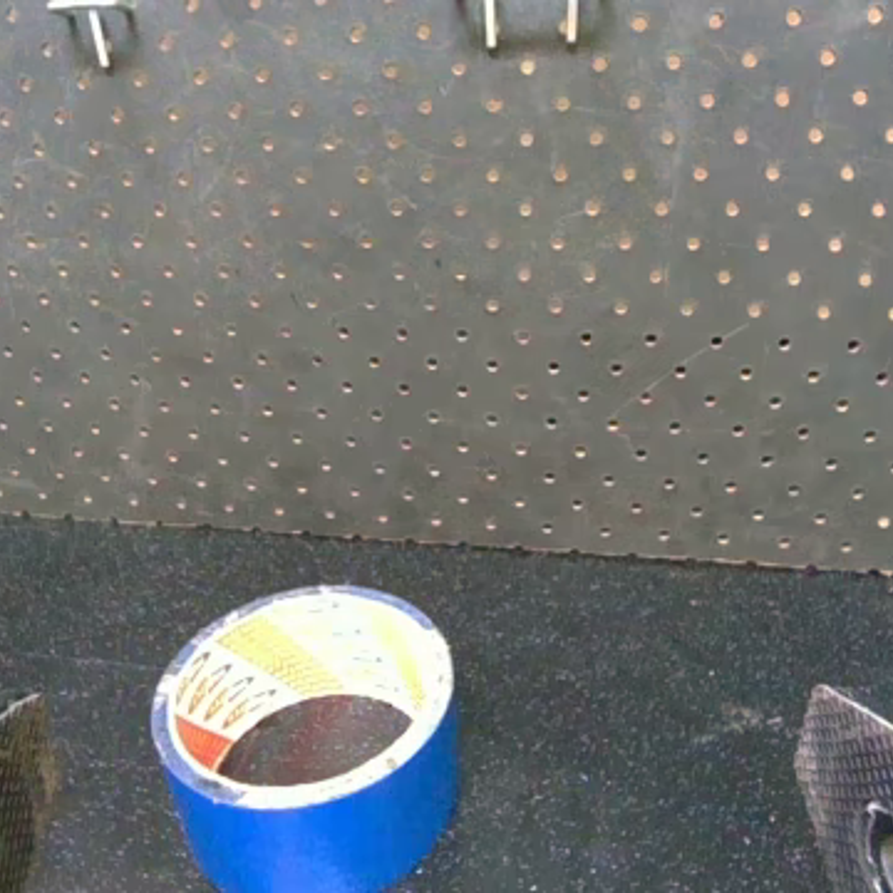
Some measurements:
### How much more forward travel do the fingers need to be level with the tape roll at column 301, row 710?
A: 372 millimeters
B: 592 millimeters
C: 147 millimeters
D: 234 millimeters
C

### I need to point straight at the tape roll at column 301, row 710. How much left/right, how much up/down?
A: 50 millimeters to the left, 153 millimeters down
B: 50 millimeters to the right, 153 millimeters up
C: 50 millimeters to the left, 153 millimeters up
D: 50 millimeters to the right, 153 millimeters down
A

